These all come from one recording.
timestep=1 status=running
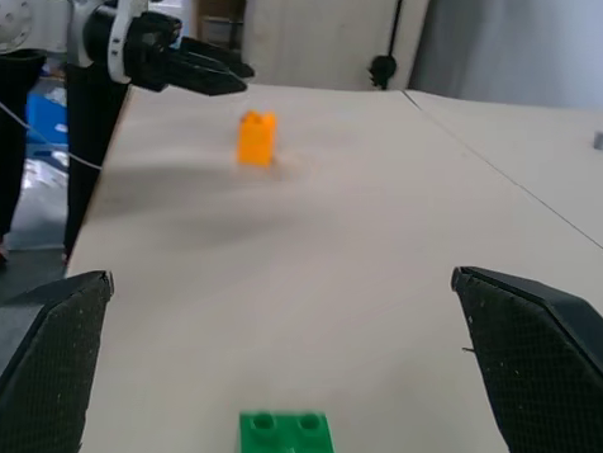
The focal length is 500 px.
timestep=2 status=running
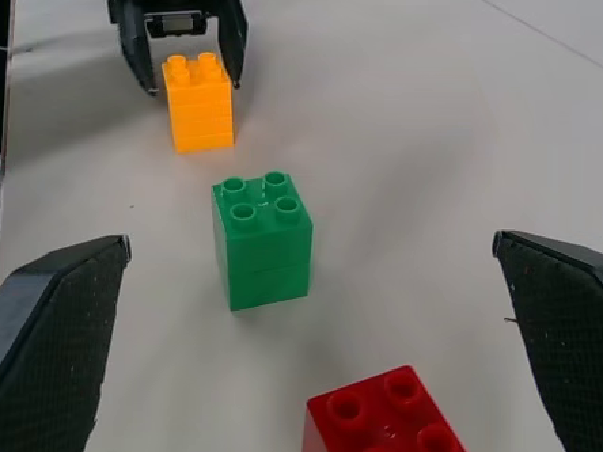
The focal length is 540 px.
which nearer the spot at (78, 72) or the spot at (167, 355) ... the spot at (167, 355)
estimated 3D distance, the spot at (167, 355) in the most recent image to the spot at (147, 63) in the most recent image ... 17.5 centimeters
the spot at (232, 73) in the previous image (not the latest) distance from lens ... 40.8 centimeters
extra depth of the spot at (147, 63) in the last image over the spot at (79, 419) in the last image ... 22.0 centimeters
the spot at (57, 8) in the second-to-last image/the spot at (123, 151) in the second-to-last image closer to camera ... the spot at (57, 8) in the second-to-last image
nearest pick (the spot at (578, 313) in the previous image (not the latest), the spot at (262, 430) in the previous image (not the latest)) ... the spot at (578, 313) in the previous image (not the latest)
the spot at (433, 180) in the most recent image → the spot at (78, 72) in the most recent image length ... 24.7 centimeters
